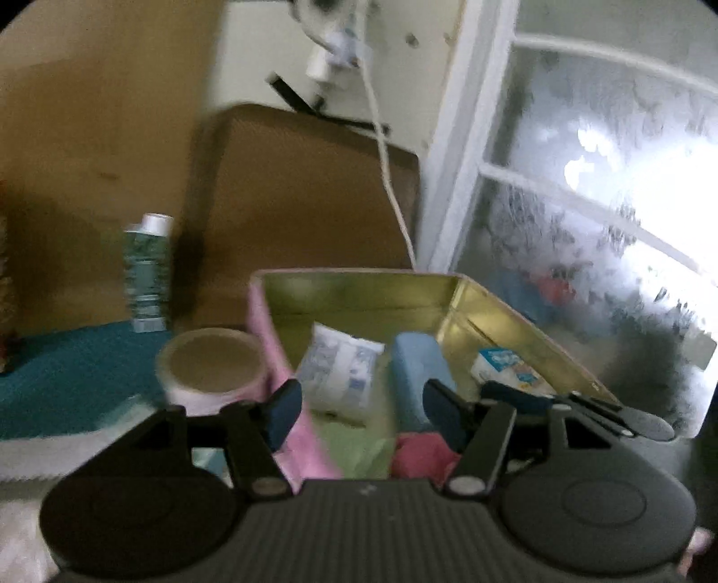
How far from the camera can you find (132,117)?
0.240 m

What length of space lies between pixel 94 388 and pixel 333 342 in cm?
24.8

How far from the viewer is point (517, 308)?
0.513m

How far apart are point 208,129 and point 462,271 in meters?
0.464

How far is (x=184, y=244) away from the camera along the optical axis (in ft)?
1.146

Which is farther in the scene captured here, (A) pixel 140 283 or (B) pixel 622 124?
(B) pixel 622 124

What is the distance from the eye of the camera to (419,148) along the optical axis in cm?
51.9

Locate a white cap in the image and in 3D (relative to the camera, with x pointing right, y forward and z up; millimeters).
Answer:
(157, 224), at (-219, 288, 85)

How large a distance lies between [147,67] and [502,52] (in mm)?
530

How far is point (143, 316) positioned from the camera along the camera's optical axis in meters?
0.301

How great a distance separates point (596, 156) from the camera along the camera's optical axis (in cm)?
35.9

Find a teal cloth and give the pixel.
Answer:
(67, 377)

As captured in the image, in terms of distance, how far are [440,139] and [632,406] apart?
20.97 inches

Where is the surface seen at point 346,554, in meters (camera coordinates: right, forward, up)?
(-0.003, 0.042, -0.039)

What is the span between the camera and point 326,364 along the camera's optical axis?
305 mm

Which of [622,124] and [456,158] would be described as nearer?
[622,124]

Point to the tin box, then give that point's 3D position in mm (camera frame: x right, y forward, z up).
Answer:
(490,312), at (157, 413, -8)

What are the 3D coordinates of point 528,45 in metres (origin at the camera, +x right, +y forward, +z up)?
(0.266, 0.377, 0.435)

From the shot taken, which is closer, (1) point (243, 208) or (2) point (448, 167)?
(1) point (243, 208)

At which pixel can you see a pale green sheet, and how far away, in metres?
(359, 449), 0.228 metres

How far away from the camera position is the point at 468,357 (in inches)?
15.96

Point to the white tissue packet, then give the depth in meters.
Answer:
[339, 376], 0.296 meters
